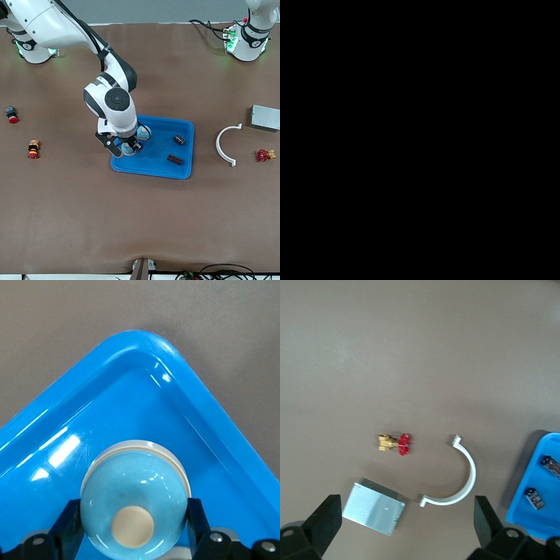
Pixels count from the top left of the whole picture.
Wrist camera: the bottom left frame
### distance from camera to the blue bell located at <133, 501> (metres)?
0.134 m.

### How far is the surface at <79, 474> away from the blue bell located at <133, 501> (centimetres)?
11.2 cm.

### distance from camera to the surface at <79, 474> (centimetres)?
23.5 cm.

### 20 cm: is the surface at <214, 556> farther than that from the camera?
No.

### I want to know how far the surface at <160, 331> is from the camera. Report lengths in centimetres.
21.4 cm.

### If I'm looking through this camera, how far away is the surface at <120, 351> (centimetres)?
18.7 cm.

